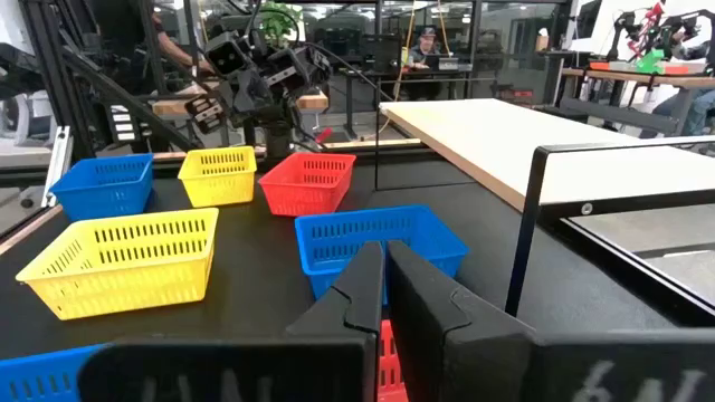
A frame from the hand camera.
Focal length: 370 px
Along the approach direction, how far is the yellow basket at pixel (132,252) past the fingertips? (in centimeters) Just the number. 27.2
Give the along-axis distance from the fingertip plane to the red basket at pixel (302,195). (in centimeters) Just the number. 38.6
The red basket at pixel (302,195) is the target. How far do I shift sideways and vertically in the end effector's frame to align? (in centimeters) left 8.6, then down 12.0
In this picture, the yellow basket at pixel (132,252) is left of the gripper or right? left
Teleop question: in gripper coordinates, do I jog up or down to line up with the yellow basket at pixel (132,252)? down
